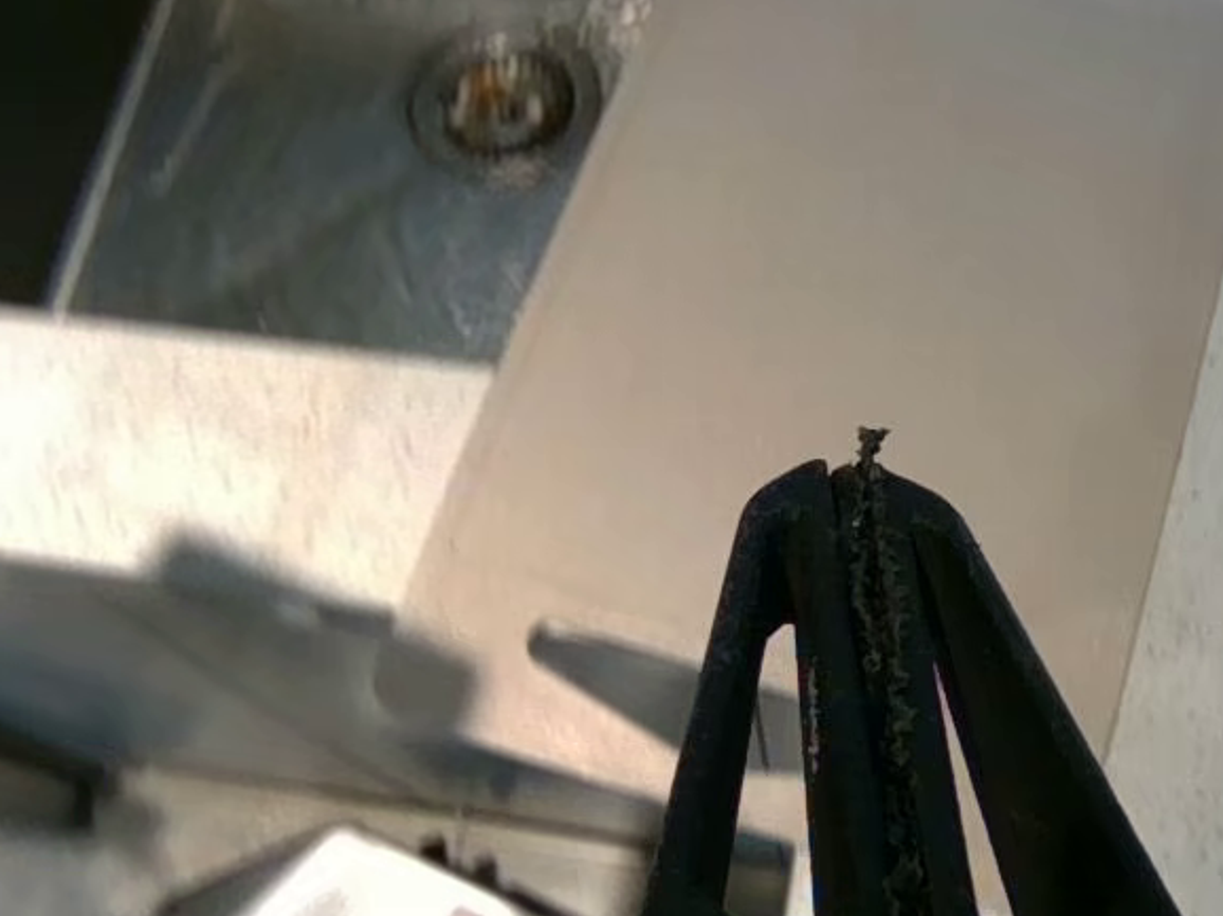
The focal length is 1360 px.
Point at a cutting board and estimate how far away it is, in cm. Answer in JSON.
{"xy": [896, 229], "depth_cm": 54.4}
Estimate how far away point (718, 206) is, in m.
0.55
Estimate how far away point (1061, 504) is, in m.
0.50
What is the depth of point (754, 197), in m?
0.55
